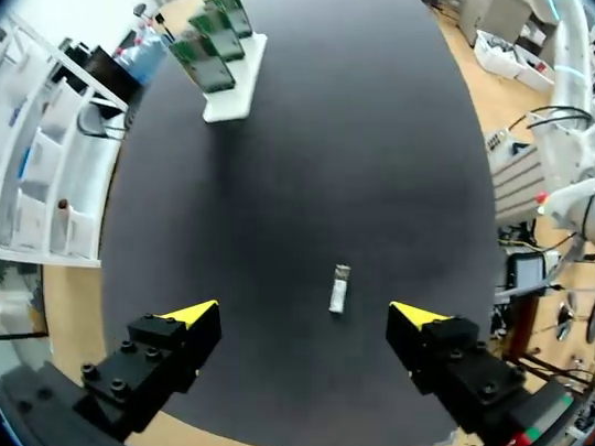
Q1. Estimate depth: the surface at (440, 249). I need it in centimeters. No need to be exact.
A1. around 25 cm

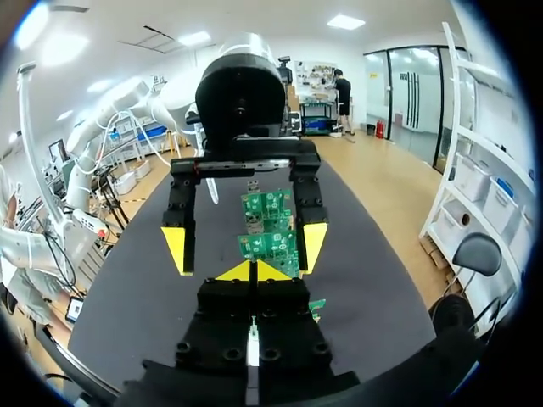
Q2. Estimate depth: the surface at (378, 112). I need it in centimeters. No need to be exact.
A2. around 331 cm

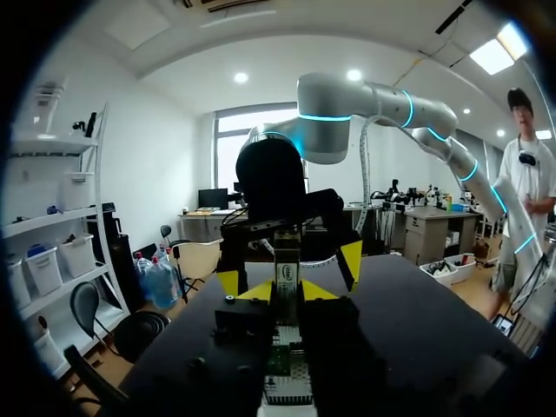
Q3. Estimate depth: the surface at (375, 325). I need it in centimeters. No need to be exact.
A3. around 28 cm

